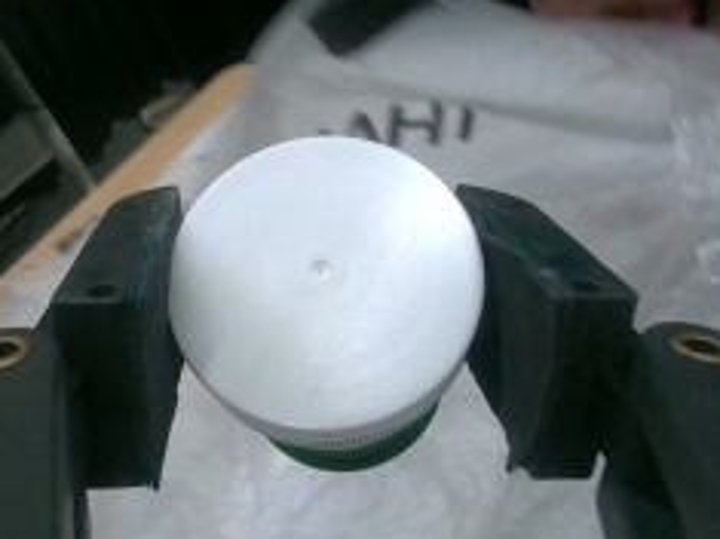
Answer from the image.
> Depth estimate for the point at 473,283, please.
It's 0.095 m away.
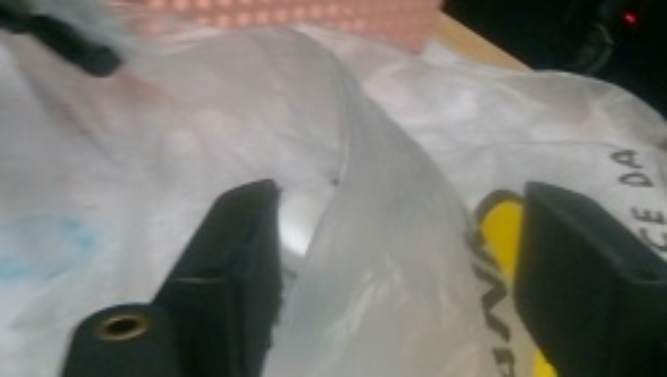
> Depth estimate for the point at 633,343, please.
It's 0.075 m away.
